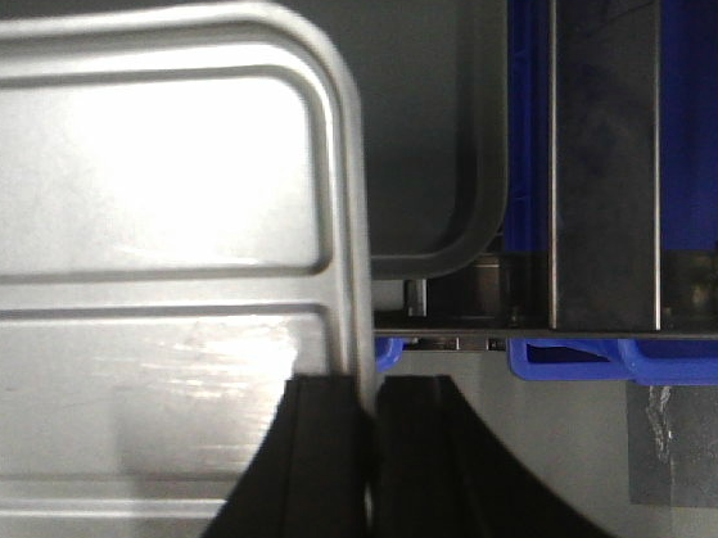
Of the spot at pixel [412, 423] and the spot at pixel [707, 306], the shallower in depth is the spot at pixel [412, 423].
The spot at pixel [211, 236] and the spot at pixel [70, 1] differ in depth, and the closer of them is the spot at pixel [211, 236].
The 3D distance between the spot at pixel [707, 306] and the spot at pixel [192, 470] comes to 8.7 inches.
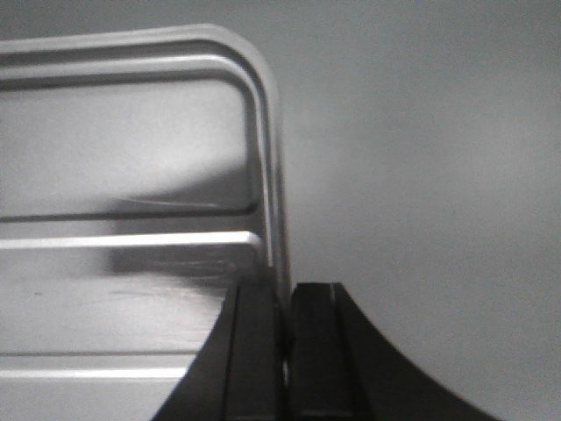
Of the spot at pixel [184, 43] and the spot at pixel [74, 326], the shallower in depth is the spot at pixel [184, 43].
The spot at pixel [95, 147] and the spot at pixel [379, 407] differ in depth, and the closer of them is the spot at pixel [379, 407].
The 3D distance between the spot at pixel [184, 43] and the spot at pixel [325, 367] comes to 3.5 inches.
